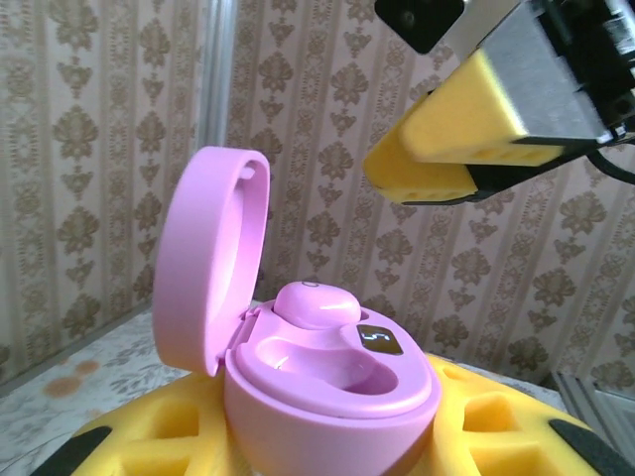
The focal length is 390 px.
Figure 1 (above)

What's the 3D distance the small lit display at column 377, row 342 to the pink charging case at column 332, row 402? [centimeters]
2.7 cm
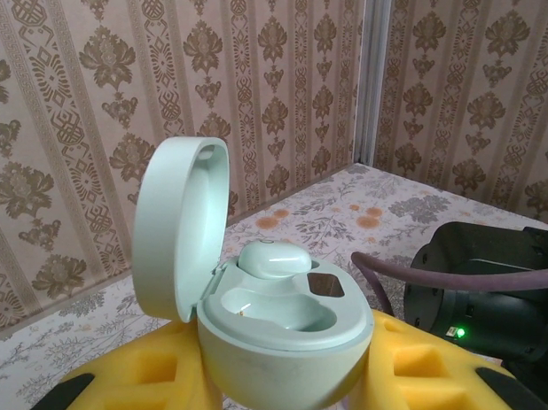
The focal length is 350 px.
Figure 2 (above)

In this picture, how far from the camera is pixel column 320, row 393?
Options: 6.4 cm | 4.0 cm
6.4 cm
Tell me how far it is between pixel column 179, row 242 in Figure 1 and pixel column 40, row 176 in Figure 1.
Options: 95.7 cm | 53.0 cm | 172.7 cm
53.0 cm
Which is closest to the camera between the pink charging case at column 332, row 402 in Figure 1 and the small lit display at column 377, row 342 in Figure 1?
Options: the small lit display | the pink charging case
the pink charging case
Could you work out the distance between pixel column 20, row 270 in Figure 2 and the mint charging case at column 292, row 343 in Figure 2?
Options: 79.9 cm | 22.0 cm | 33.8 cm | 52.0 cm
52.0 cm
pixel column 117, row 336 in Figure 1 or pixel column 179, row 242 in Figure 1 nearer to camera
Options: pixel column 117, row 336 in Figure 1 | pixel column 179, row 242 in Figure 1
pixel column 179, row 242 in Figure 1
